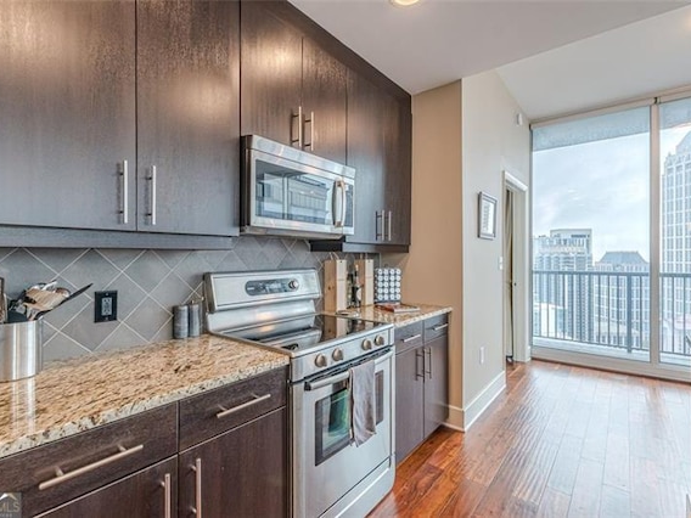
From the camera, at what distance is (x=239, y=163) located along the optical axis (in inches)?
65.2

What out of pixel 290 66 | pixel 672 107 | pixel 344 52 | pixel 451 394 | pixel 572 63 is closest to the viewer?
pixel 290 66

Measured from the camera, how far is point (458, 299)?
2806 mm

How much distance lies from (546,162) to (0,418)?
5330 mm

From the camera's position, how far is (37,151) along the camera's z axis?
1.06m

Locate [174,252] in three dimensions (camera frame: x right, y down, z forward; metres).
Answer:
(-0.81, -0.03, 1.75)

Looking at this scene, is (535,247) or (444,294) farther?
(535,247)

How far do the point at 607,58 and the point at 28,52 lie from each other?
13.4ft

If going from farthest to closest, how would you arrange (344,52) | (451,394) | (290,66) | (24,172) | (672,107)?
(672,107) → (451,394) → (344,52) → (290,66) → (24,172)

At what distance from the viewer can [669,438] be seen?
107 inches

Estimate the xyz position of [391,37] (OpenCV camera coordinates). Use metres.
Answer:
(0.26, -1.27, 2.15)

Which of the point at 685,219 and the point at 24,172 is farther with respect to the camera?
the point at 685,219

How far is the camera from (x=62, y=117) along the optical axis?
1119 millimetres

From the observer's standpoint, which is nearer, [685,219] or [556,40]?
[556,40]

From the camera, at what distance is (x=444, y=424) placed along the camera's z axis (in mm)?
2854

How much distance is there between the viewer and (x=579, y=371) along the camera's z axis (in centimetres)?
426

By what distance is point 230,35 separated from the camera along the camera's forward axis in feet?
5.28

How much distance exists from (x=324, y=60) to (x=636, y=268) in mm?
4111

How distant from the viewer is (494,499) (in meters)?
2.02

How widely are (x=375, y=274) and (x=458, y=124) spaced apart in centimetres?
127

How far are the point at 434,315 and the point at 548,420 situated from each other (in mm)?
1347

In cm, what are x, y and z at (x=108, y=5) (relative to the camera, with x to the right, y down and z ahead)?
(-79, -84, 122)

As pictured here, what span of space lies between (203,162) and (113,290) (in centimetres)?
65
